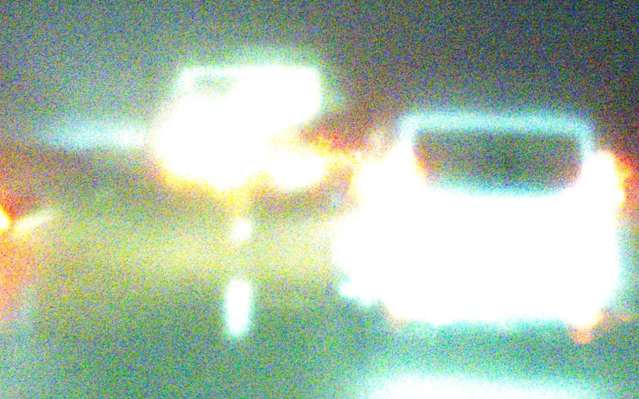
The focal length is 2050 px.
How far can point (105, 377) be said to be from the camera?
43.5 ft

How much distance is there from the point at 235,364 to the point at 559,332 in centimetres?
242

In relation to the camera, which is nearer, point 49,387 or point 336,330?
point 49,387

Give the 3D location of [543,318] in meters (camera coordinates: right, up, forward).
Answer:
(1.45, -0.76, 13.35)

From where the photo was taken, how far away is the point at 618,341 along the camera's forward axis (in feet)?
43.7

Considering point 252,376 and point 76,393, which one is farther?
point 252,376

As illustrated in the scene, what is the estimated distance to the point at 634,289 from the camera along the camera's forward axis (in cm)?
1342

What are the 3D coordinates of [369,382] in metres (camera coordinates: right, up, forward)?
(0.32, -1.19, 13.41)

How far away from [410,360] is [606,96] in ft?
7.03

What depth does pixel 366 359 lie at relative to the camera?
43.6ft

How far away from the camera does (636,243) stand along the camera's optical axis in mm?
13396

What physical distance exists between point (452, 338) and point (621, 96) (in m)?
1.93

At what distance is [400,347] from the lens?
43.3ft

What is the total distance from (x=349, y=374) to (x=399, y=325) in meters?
0.48

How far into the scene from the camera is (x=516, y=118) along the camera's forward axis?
13433mm

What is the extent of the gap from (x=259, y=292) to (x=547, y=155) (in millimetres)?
7971

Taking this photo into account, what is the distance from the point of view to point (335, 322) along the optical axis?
13153mm

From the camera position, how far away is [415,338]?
43.4 ft

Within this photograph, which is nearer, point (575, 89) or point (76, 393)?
point (76, 393)

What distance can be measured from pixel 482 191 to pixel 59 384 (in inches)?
118

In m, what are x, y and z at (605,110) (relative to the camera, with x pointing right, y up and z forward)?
(1.88, 0.58, 13.53)
